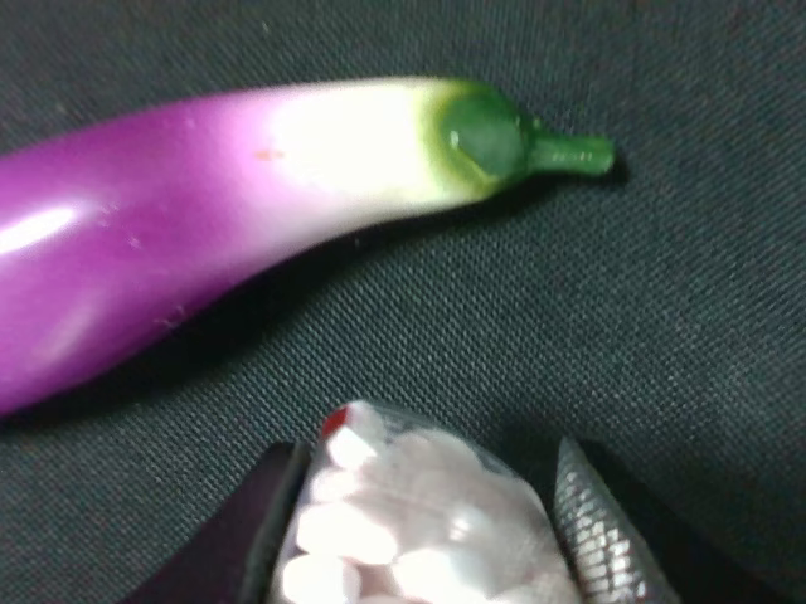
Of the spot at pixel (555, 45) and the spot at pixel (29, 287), the spot at pixel (555, 45) is lower.
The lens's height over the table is 187 millimeters.
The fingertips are 70 millimeters off the table.
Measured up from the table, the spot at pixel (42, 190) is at 42 millimeters.
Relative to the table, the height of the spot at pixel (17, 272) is 46 millimeters.
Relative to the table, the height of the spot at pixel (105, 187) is 43 millimeters.
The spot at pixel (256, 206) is 36 millimeters above the table.
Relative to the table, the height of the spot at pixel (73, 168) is 40 millimeters.
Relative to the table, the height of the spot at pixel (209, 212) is 39 millimeters.
